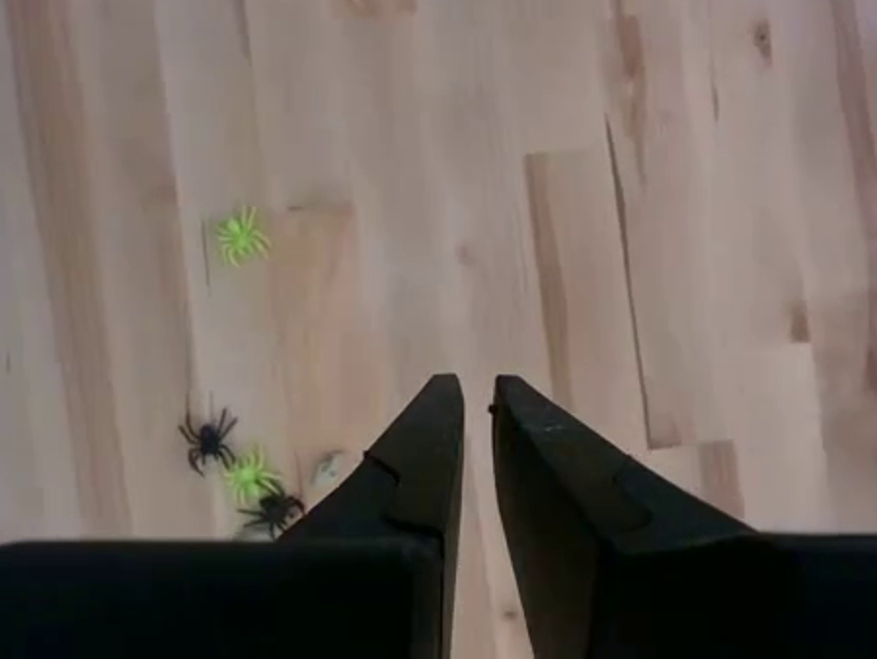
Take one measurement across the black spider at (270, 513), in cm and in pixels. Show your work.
Physical size: about 2.7 cm
Endpoints: (251, 529), (294, 495)
Size in pixels = sqrt((294 - 251)^2 + (529 - 495)^2) = 55 px
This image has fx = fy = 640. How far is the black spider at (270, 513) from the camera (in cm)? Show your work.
Depth = focal length * physical size / size in pixels = 640 * 2.7 / 55 = 31.4 cm
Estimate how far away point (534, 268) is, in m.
0.32
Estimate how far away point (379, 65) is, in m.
0.32
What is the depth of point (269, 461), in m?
0.32
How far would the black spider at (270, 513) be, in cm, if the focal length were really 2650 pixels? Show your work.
Depth = focal length * physical size / size in pixels = 2650 * 2.7 / 55 = 130.1 cm
